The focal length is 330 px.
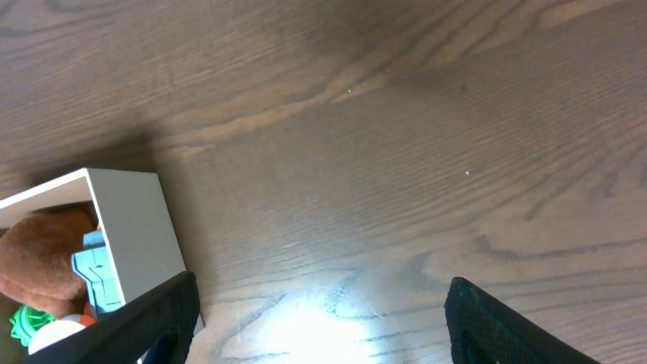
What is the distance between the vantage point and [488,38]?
0.338m

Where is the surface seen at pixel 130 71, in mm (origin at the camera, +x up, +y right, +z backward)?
(131, -228, -391)

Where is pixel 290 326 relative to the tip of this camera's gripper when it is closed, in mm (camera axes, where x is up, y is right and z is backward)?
(-122, -32, -258)

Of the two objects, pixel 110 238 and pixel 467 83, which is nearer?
pixel 110 238

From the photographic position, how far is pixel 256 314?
0.358 meters

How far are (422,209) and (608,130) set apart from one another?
195mm

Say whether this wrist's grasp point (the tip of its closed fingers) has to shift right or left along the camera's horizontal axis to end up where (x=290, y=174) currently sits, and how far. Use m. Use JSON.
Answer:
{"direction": "left", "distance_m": 0.032}

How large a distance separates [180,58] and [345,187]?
0.246 metres

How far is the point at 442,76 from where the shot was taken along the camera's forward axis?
34.2 centimetres

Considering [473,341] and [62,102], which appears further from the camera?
[62,102]

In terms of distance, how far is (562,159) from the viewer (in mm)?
323

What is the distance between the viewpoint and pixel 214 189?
371 millimetres

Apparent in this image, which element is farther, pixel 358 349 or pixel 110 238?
pixel 358 349

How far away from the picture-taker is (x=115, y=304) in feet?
1.009

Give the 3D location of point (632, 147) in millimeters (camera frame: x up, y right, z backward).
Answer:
(32, 302, -315)

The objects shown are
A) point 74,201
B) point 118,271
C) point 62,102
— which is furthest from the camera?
point 62,102

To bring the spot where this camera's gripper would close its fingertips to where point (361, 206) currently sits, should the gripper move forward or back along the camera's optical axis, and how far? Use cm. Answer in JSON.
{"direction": "forward", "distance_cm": 25.3}

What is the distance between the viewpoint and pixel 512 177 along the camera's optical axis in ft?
1.079

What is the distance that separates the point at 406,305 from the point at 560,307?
147 millimetres

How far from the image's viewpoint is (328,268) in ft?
1.148

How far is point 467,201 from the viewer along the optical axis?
0.334 meters

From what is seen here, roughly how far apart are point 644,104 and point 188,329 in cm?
43.2

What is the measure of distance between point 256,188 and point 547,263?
0.307 meters

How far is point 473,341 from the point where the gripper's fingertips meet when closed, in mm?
41

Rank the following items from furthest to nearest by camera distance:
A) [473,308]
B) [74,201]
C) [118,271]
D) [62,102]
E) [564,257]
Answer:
[62,102] → [74,201] → [564,257] → [118,271] → [473,308]

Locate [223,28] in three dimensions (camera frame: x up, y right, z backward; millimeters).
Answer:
(176, -112, -378)

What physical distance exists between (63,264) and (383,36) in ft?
1.296
